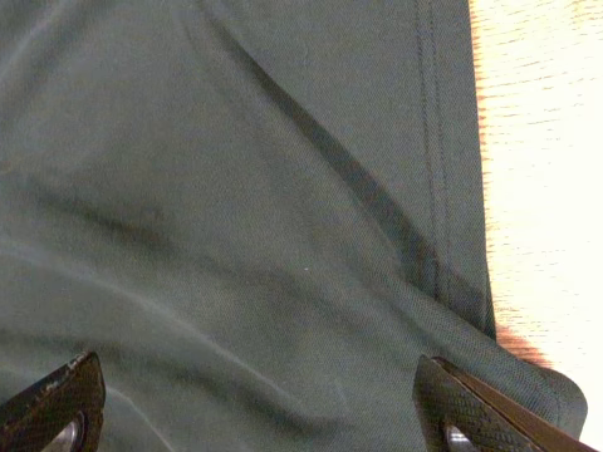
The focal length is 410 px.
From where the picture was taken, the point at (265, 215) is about 19 centimetres away.
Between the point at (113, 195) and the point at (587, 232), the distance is 21 centimetres.
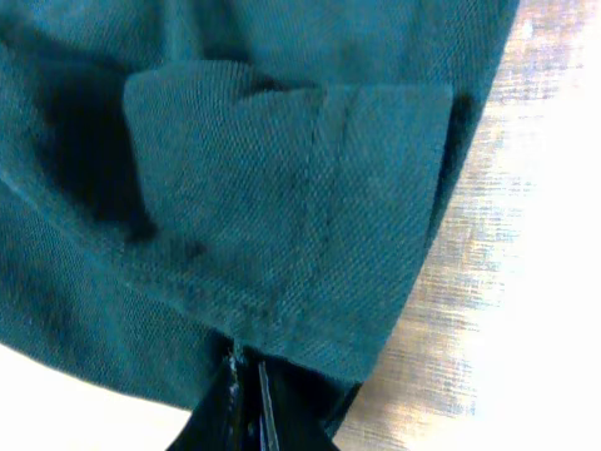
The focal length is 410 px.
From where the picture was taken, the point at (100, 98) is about 10 centimetres away.
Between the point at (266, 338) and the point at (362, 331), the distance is 2 centimetres.
